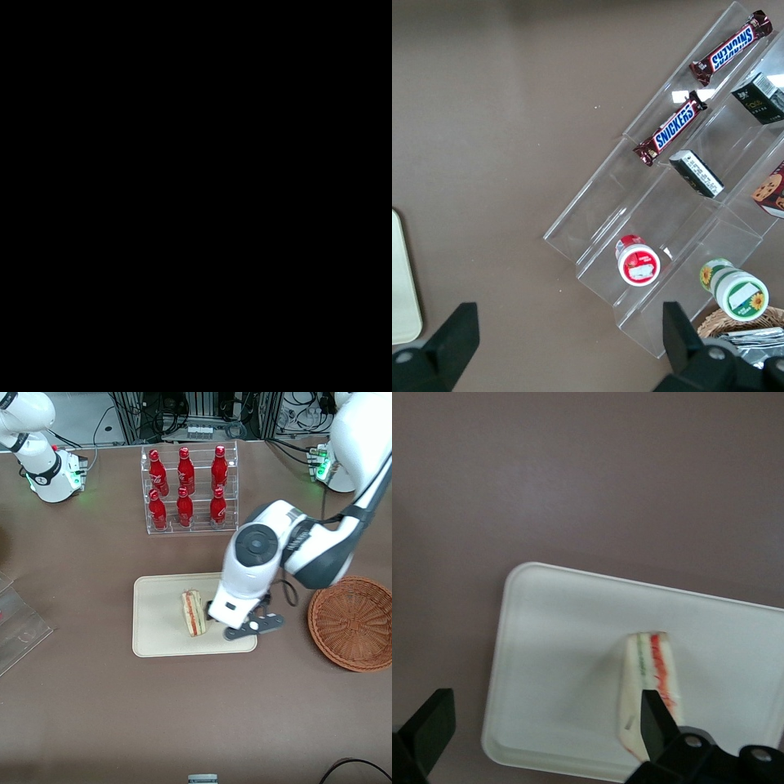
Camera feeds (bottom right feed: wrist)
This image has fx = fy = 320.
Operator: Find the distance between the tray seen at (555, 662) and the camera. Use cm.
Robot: 39.0 cm.
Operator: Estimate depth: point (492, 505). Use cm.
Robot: 35.6 cm.
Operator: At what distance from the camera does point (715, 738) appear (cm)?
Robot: 42.0 cm.
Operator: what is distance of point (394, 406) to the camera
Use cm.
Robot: 33.3 cm.
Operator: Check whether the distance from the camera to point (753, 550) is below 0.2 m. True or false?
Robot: False.
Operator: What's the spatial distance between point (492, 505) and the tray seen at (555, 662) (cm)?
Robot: 20.0 cm.
